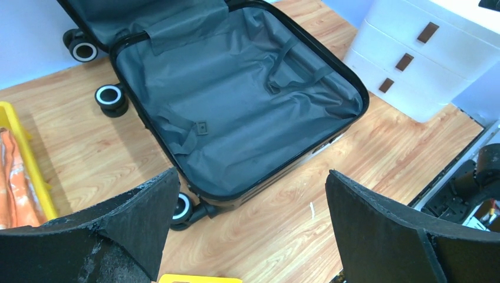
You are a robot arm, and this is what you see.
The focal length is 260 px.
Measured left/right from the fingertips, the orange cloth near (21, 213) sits 32.6 centimetres left.
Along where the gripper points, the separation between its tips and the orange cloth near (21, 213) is 6.4 centimetres.
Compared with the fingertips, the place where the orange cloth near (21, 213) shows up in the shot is lower.
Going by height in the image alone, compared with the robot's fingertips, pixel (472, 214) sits lower.
